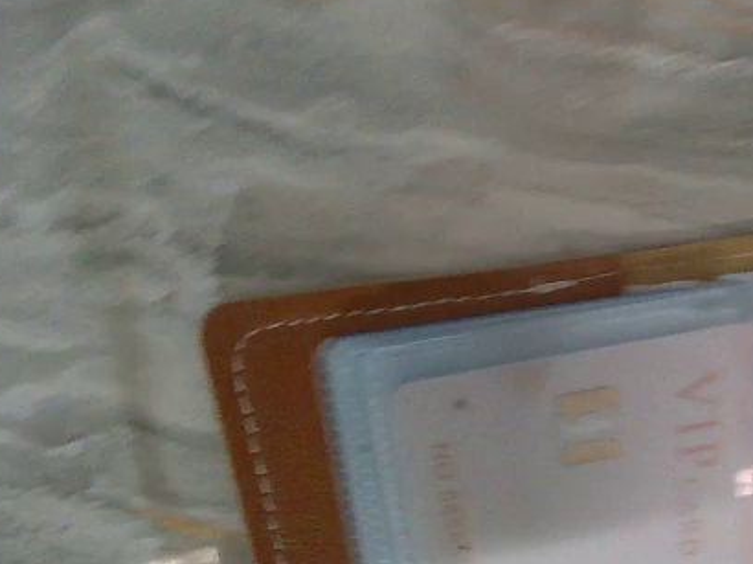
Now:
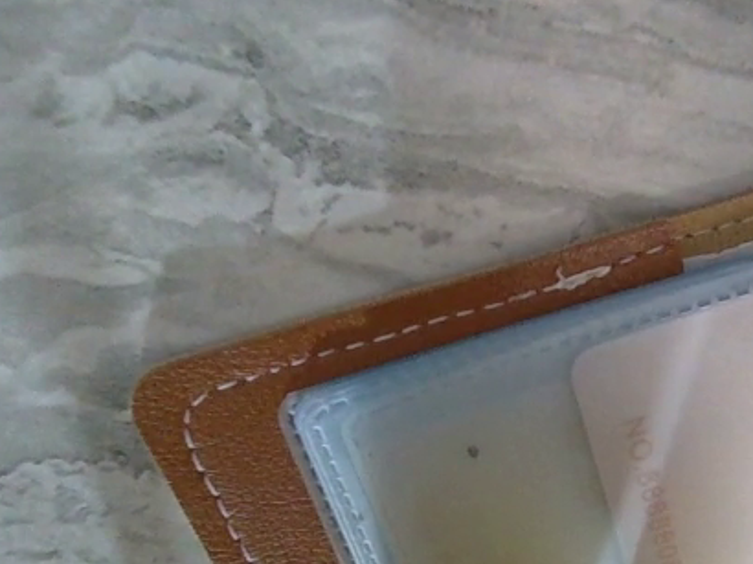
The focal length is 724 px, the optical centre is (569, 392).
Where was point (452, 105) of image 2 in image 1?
[313, 217]
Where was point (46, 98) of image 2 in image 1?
[4, 216]
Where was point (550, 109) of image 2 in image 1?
[390, 219]
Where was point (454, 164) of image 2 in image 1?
[316, 259]
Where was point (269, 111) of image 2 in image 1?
[172, 223]
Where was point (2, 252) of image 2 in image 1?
out of view
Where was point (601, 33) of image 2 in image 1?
[427, 165]
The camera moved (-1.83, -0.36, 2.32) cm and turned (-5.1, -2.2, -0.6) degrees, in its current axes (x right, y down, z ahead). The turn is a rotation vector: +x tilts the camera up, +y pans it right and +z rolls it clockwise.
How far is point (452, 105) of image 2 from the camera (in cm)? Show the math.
Match in image 1: (313, 217)
Lens distortion: small
Without the rotation = (313, 217) rotated by (5.1, 2.2, 0.6) degrees = (340, 147)
Shift in x = 340 - 452 = -112 px
Pixels from centre = 340 - 569 = -229 px
Depth = (focal length × move right - pixels from centre × move ahead) / shift = (724 × (-1.83) - (-229) × 2.32) / (-112) = (-1324.92 - (-531.28)) / (-112) = -793.64 / (-112) = 7.1 cm
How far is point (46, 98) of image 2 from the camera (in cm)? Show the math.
Match in image 1: (4, 216)
Lens distortion: too large to triangulate
Depth by eye ≈ 6.0 cm
